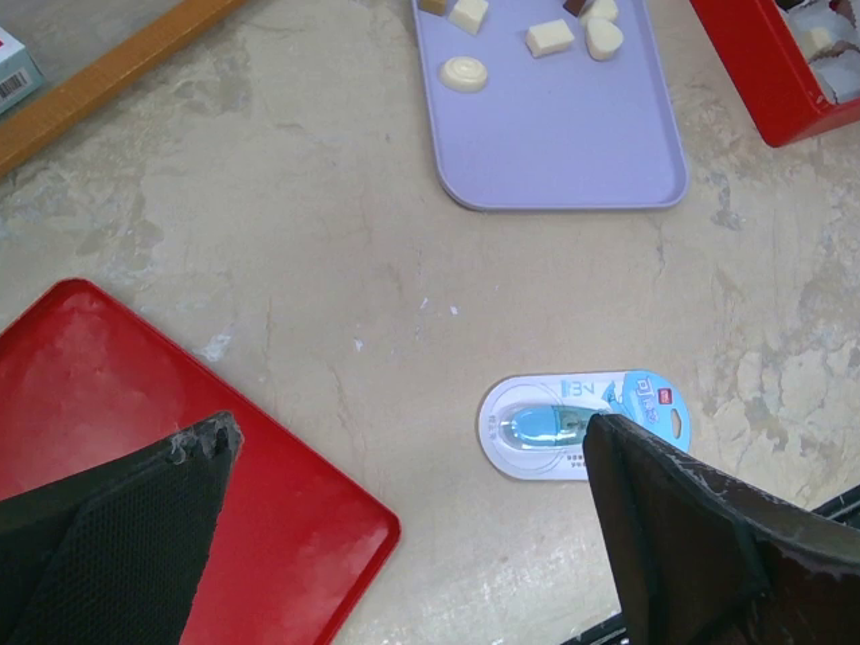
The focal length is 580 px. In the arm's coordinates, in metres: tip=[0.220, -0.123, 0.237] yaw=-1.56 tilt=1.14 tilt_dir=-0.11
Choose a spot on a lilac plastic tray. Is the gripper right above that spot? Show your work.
Lilac plastic tray: pixel (556, 140)
Going straight down, the gripper lands at: (340, 470)
Gap right in the image ~ 0.156 m
Gap up in the image ~ 0.260 m
Image right, in the arm's axes = (cos(yaw), sin(yaw)) = (cos(-1.56), sin(-1.56)) = (0.011, -1.000)
Image up, in the arm's axes = (-sin(yaw), cos(yaw)) = (1.000, 0.011)
Move = gap right * image right + gap up * image up = 0.156 * (0.011, -1.000) + 0.260 * (1.000, 0.011) = (0.262, -0.153) m
Goal = tip + move = (0.220, -0.123) + (0.262, -0.153) = (0.482, -0.276) m
Length of the move = sqrt(0.262**2 + (-0.153)**2) = 0.303 m
Lined up (within 0.02 m)? 0.303 >= 0.02, so no
